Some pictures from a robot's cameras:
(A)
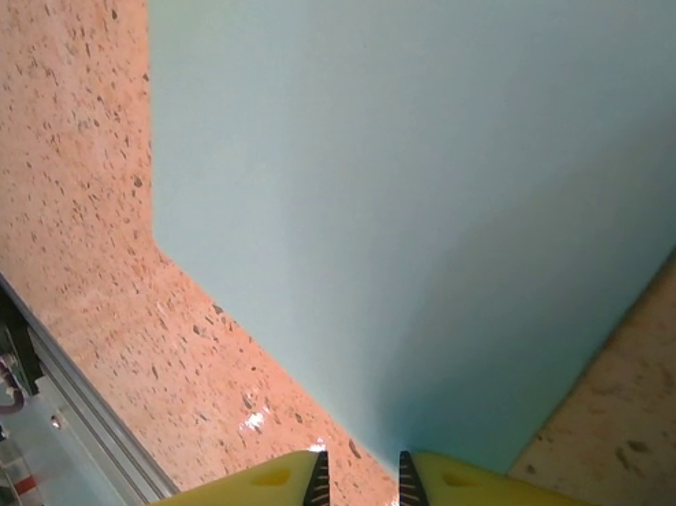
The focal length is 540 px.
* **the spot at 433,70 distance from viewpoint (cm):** 6
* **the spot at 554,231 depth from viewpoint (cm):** 6
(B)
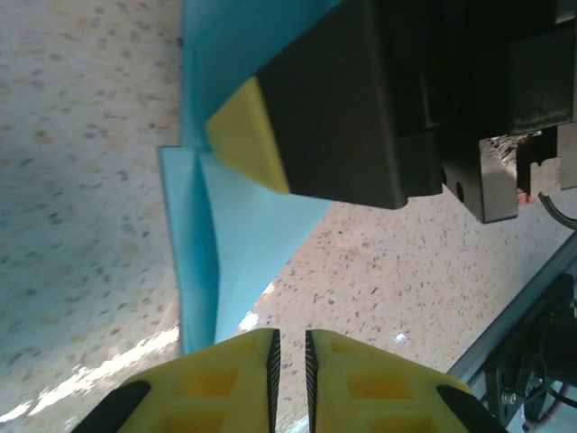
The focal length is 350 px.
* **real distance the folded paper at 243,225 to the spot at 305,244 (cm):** 4
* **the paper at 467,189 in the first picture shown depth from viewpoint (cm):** 6
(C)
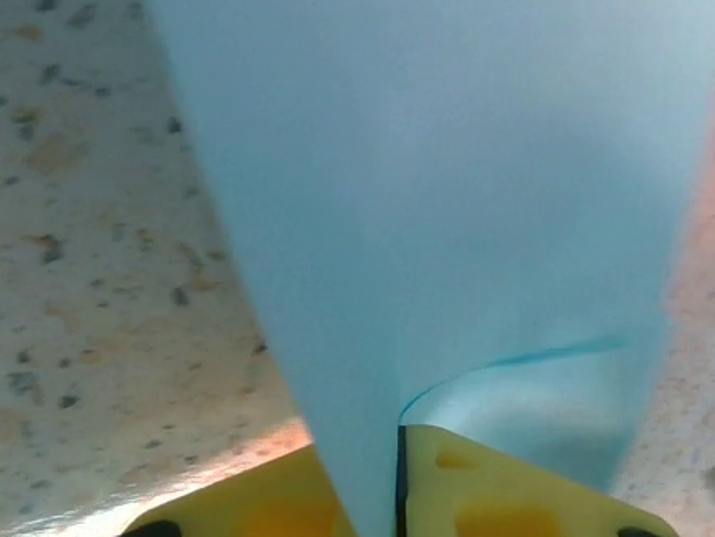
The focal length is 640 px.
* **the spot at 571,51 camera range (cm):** 10
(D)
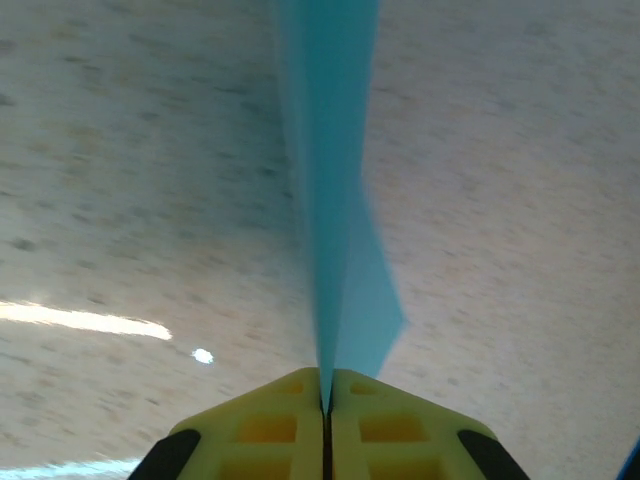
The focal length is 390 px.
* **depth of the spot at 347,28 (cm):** 13
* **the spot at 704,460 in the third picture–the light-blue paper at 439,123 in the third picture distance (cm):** 15
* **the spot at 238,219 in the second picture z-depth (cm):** 15
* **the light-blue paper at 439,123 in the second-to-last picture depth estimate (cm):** 10
